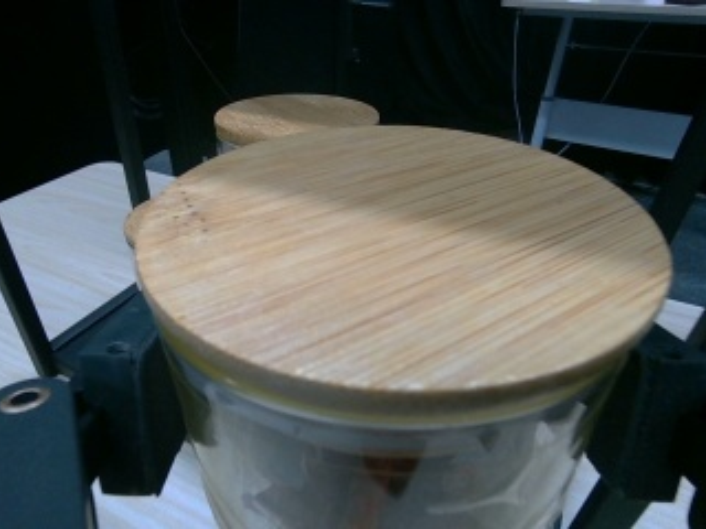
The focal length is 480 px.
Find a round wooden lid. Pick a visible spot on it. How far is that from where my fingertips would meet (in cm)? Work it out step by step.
Where the fingertips would meet: pixel (363, 292), depth ≈ 11.2 cm
Round wooden lid: pixel (402, 274), depth ≈ 6.1 cm
Ahead = object depth - fingertip depth = 6.1 - 11.2 = -5.1 cm
Right of the fingertips ≈ 0.1 cm
Down from the fingertips ≈ -0.5 cm
Straight-line distance = √(ahead² + right² + down²) = √((-5.1)² + 0.1² + (-0.5)²) = 5.1 cm
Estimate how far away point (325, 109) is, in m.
0.209
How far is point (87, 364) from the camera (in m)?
0.068
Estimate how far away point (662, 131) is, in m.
1.617
